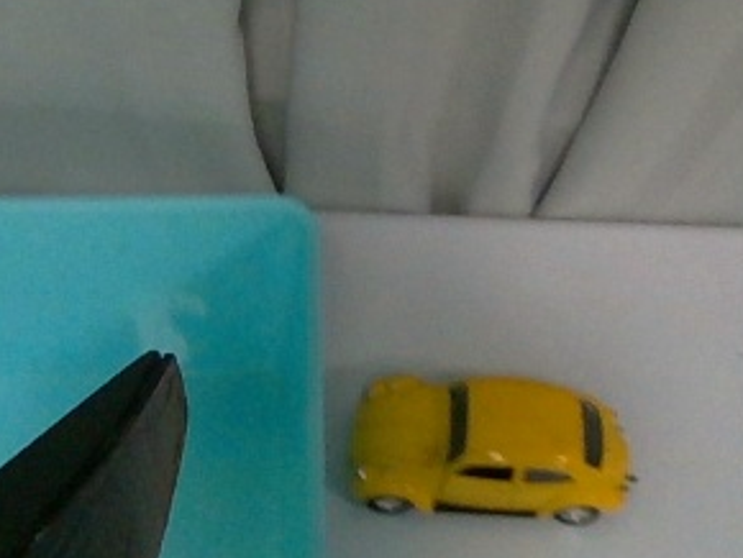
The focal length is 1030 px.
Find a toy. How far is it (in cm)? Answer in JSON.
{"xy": [475, 444], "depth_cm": 35.4}
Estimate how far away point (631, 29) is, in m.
0.36
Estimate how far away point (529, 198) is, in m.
0.46
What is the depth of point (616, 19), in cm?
36.9
